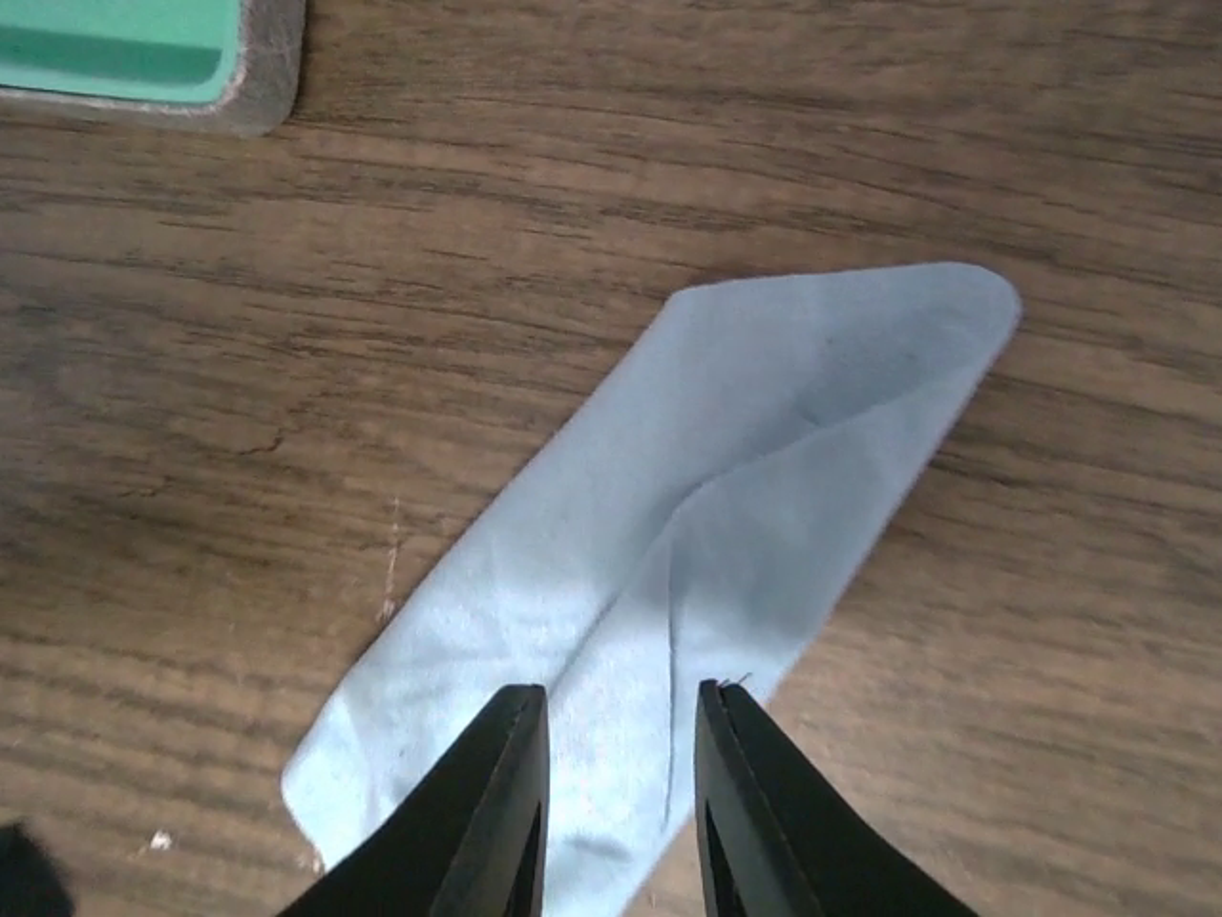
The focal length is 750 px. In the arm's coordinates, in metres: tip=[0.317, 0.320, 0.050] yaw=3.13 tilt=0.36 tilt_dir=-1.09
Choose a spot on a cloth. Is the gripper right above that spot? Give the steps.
Cloth: at (684, 535)
Where the gripper would land: (650, 642)
Offset right in the picture ~ 0.005 m
Offset up in the picture ~ 0.018 m
Picture right, in the arm's axes = (cos(yaw), sin(yaw)) = (cos(3.13), sin(3.13)) = (-1.000, 0.012)
Picture up, in the arm's axes = (-sin(yaw), cos(yaw)) = (-0.012, -1.000)
Move = offset right * picture right + offset up * picture up = 0.005 * (-1.000, 0.012) + 0.018 * (-0.012, -1.000) = (-0.005, -0.018) m
Target = tip + move = (0.317, 0.320) + (-0.005, -0.018) = (0.312, 0.302) m
Length of the move = sqrt((-0.005)**2 + (-0.018)**2) = 0.019 m
Lined up (within 0.02 m)? 0.019 < 0.02, so yes
